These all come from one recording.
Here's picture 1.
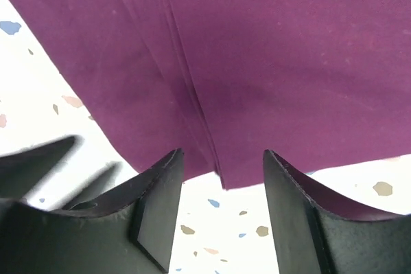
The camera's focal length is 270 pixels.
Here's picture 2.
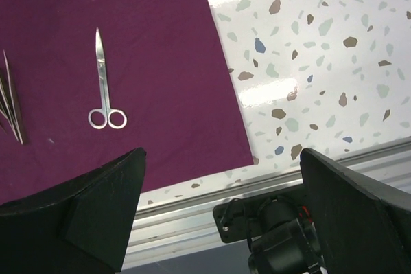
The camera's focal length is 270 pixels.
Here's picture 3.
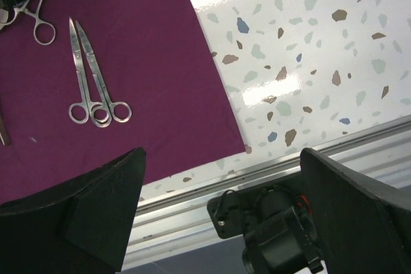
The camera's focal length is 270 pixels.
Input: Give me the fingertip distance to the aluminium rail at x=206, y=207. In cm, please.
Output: 29.2 centimeters
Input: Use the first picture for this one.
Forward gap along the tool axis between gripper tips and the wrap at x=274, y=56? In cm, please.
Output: 6.6 centimeters
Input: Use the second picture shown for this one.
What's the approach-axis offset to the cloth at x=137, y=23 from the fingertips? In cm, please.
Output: 23.7 centimeters
